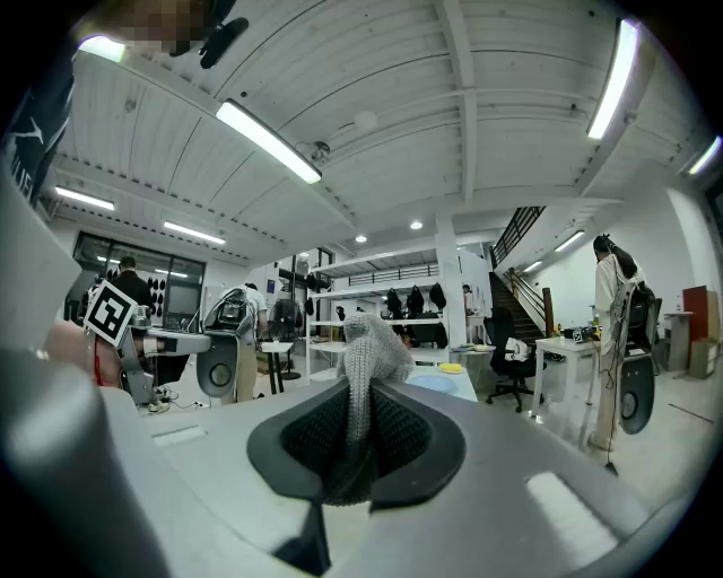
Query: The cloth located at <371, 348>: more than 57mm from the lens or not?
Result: Yes.
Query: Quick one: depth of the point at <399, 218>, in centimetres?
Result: 275.4cm.
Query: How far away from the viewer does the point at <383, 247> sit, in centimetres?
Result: 472.7cm.
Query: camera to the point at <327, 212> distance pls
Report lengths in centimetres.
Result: 289.1cm.
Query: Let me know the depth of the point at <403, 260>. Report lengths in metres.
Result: 2.334m.
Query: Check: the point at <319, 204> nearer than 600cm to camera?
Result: Yes.
